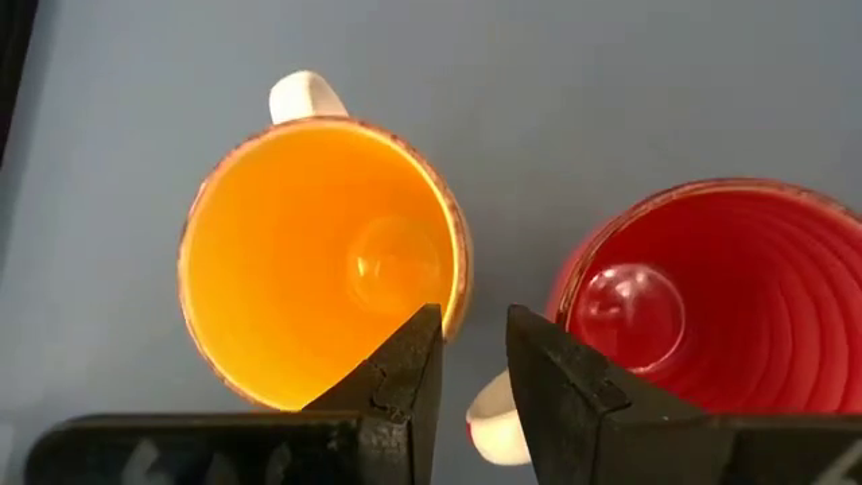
Relative to where the jaws point in the wrist view, the white handle seen at column 303, row 99 is five centimetres up.
The gripper is lined up with the orange-yellow mug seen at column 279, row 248 once it moves seven centimetres to the left and zero centimetres up.
The left/right displacement of the white handle seen at column 303, row 99 relative to the tool tip is five centimetres to the left.
